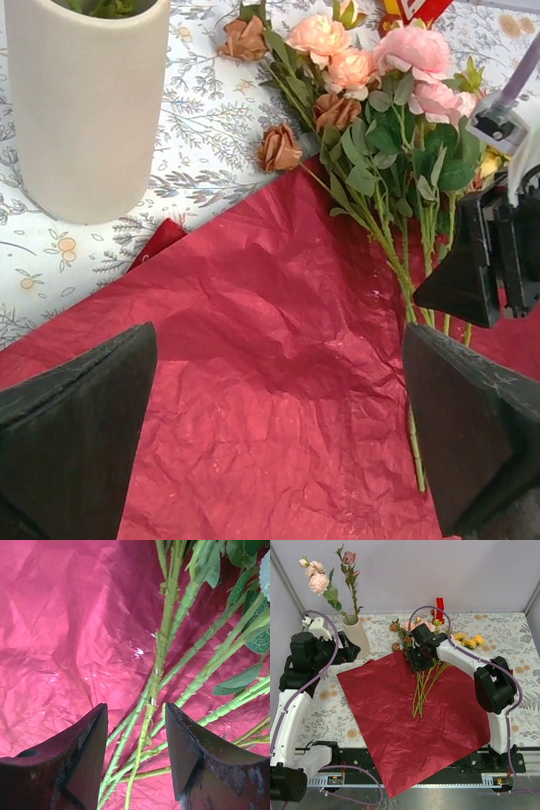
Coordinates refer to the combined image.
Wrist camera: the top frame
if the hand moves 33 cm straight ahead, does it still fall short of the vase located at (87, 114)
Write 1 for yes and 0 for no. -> 0
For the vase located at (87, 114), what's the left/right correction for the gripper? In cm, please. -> From here, 10.8 cm left.
